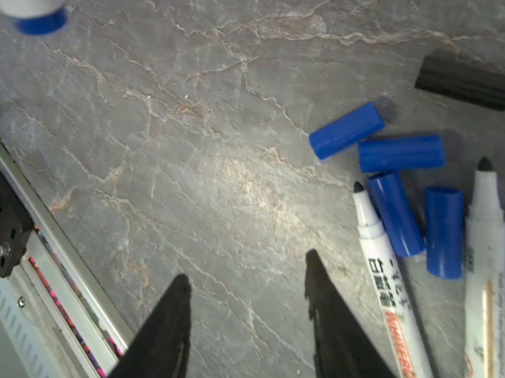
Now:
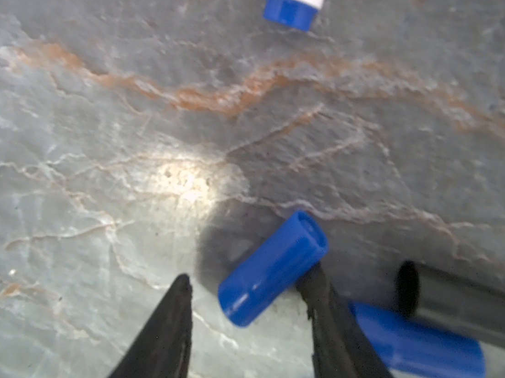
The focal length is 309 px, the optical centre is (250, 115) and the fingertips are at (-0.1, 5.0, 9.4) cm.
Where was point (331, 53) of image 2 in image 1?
out of view
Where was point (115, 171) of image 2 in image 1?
[252, 28]
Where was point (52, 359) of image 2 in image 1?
[197, 155]
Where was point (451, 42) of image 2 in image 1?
out of view
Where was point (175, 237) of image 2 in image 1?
[280, 65]
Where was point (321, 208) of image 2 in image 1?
[368, 36]
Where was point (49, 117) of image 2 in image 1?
[223, 1]
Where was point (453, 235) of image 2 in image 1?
[455, 45]
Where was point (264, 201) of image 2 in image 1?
[334, 35]
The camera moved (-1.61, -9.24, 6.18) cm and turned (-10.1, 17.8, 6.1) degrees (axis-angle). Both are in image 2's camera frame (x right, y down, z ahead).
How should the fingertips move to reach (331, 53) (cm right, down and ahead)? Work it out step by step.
In image 1: out of view, so can't triangulate
Depth by eye ≈ 8.2 cm
Right of the camera ≈ 2.1 cm
Down from the camera ≈ -1.5 cm
From the fingertips = (right, down, depth) - fingertips = (2.1, -1.5, 8.2) - (-0.1, 5.0, 9.4) = (2.2, -6.5, -1.2) cm
Is that point where the fingertips would close? no
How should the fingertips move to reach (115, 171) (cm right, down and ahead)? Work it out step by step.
In image 1: (252, 28)
Lens distortion: small
With the camera's turn undone = (252, 28) rotated by (10.1, -17.8, -6.1) degrees = (135, -36)
Parallax in y = -36 - 171 = -207 px
Pixels from centre = -36 - 115 = -151 px
Depth = (focal length * move down - pixels from centre * move ahead) / parallax = (309 * (-9.24) - (-151) * 6.18) / (-207) = (-2855.16 - (-933.18)) / (-207) = -1921.98 / (-207) = 9.3 cm
Right of the camera = (x - centre x) * depth / focal length = (115 - 250) * 9.3 / 309 = -4.1 cm
Down from the camera = (y - centre y) * depth / focal length = (171 - 115) * 9.3 / 309 = 1.7 cm
From the fingertips = (right, down, depth) - fingertips = (-4.1, 1.7, 9.3) - (-0.1, 5.0, 9.4) = (-4.0, -3.3, -0.1) cm
Is that point where the fingertips would close? no
